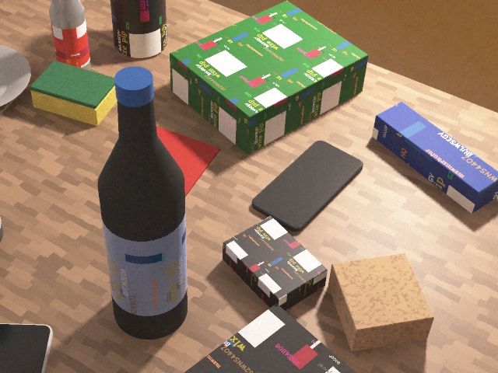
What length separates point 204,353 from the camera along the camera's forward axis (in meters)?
0.841

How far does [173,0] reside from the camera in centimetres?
127.6

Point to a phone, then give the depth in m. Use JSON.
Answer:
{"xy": [307, 186], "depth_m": 0.999}

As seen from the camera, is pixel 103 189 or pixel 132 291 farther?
pixel 132 291

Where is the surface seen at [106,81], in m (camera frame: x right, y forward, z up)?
(-0.180, 1.078, 0.133)

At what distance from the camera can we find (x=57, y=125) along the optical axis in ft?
3.508

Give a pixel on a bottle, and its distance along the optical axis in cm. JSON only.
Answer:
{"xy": [143, 217], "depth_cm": 72.1}

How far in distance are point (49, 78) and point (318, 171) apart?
36.2cm

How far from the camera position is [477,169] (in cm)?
98.9

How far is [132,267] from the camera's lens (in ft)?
2.526

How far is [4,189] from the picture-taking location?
3.241ft

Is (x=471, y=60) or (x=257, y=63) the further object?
(x=471, y=60)

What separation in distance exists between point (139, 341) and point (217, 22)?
1.840 ft

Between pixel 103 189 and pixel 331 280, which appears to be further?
pixel 331 280

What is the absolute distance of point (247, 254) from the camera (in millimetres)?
895

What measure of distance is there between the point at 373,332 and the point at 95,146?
423mm

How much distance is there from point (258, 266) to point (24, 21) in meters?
0.575

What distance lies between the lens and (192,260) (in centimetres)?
92.3

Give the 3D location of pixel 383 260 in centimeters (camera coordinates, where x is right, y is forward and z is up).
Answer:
(14.0, 88.5, -7.7)
